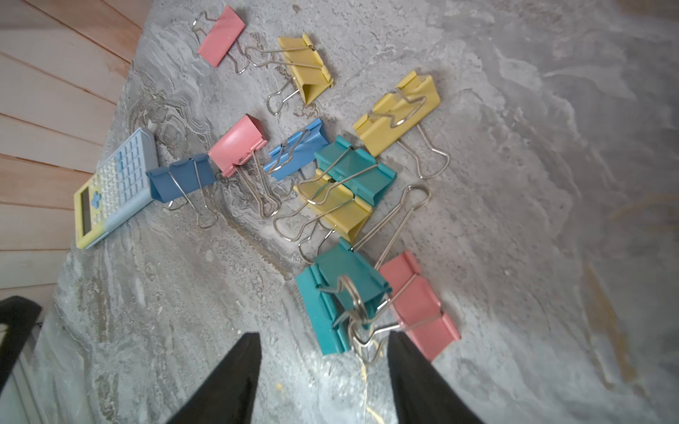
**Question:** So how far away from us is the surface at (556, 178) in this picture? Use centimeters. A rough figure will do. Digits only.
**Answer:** 12

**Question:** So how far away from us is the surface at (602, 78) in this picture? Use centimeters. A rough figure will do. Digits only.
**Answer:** 12

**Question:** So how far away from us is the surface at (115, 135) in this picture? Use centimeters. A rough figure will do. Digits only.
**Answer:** 33

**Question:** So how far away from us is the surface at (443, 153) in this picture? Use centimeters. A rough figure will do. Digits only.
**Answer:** 15

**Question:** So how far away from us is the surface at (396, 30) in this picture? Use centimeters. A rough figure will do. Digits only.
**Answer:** 17

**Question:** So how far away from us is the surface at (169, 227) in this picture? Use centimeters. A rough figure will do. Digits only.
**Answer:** 26

